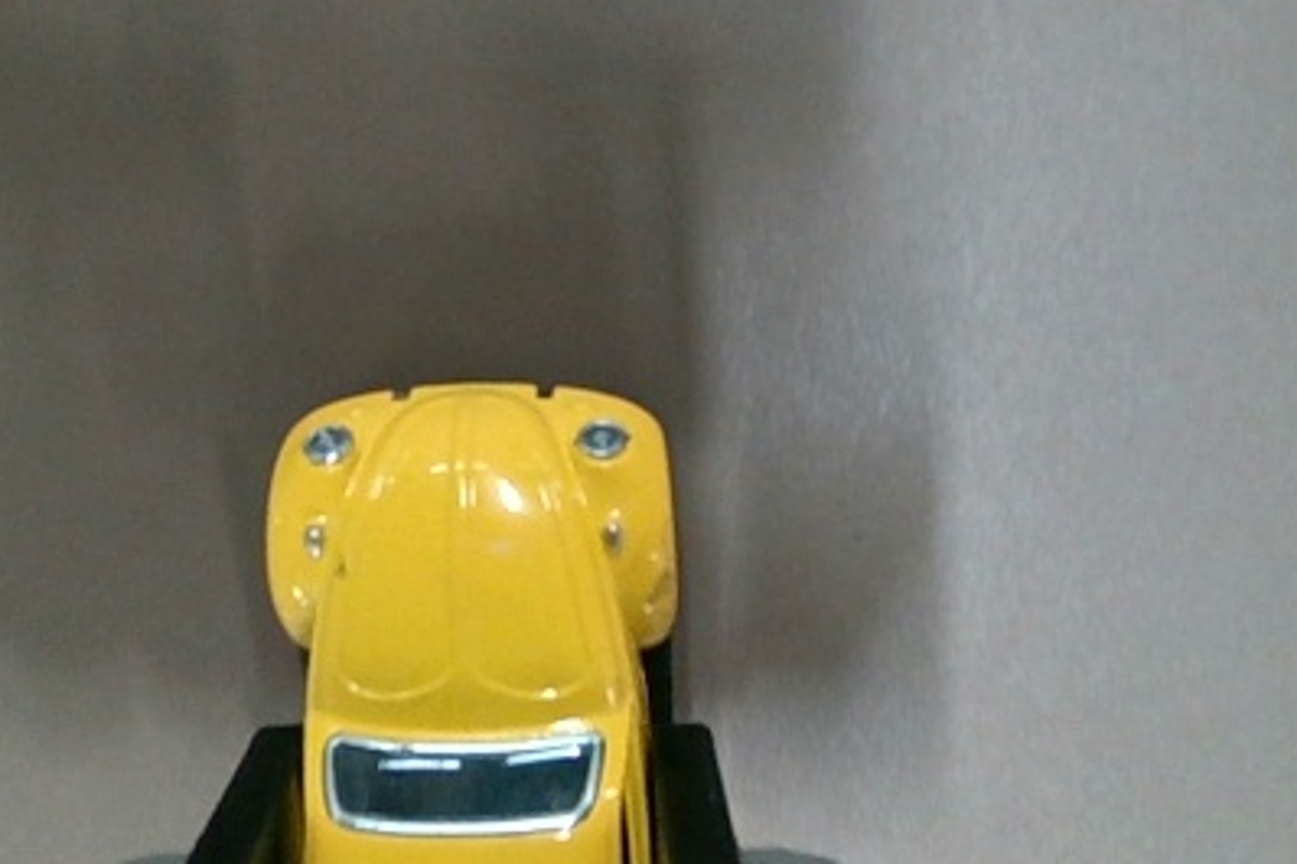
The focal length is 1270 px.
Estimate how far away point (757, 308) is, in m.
0.150
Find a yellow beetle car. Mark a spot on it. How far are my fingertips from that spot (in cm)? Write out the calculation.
Where the fingertips would meet: at (485, 783), depth ≈ 16.4 cm
Yellow beetle car: at (470, 539), depth ≈ 12.7 cm
Forward = object depth - fingertip depth = 12.7 - 16.4 = -3.7 cm
Right of the fingertips ≈ 0.1 cm
Down from the fingertips ≈ -3.8 cm
Straight-line distance = √(forward² + right² + down²) = √((-3.7)² + 0.1² + (-3.8)²) = 5.3 cm
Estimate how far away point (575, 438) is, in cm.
13.5
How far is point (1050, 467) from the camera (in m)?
0.152
